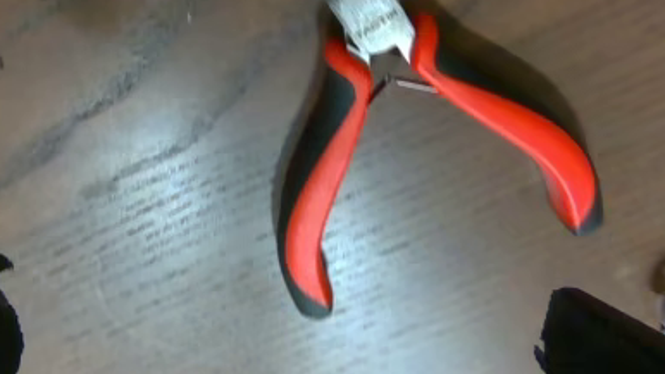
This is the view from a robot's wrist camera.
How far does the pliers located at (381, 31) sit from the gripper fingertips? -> 0.066 m
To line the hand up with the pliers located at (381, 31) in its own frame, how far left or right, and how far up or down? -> 0.023 m right; 0.040 m up
